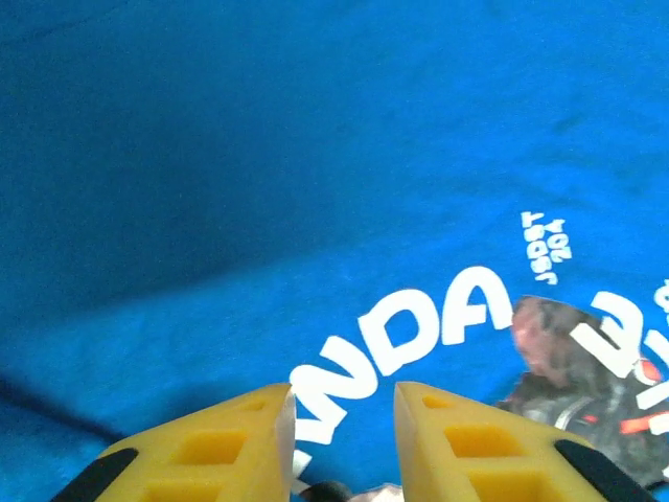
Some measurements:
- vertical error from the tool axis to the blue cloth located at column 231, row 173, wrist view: 1.5 in up.
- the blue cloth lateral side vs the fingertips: Left.
